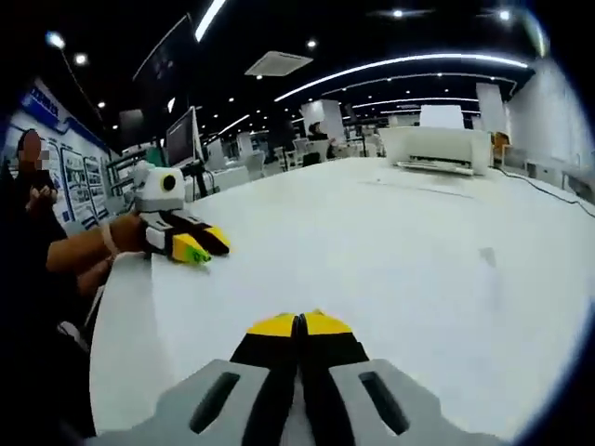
Check which of the white printer seen at x=437, y=149 and the spot at pixel x=381, y=352 is farther from the camera. white printer seen at x=437, y=149
Is the spot at pixel x=264, y=235 more distant from the camera than 10 cm? Reply YES or NO. YES.
how far away is the spot at pixel x=327, y=75 from the camera in this shot
Measure in cm. Leave out the unit. 348.8
